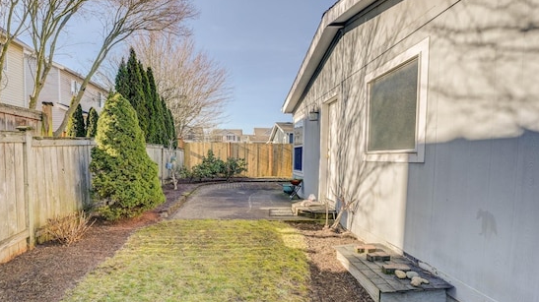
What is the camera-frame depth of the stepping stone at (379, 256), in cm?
325.5
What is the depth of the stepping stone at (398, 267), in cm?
295.5
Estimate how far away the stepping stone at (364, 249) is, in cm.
354.3
